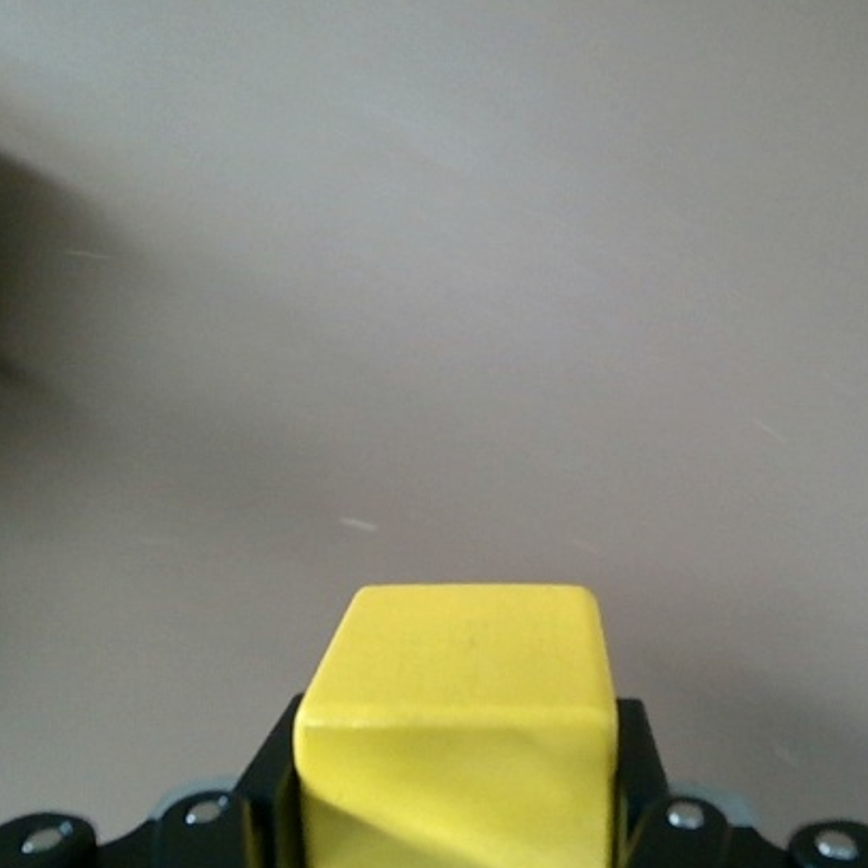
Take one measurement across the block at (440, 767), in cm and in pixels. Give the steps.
Actual span ≈ 5.1 cm
Opposite edges: (297, 767), (615, 767)
Span in the image = 615 − 297 = 318 px
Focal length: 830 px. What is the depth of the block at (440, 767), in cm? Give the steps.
Distance = focal length × actual span / span in the image = 830 × 5.1 / 318 = 13.3 cm
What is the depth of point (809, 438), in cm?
36.2
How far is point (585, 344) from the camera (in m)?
0.374
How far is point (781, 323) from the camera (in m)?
0.361
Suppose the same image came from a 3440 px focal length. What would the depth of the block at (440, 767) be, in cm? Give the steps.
Distance = focal length × actual span / span in the image = 3440 × 5.1 / 318 = 55.2 cm
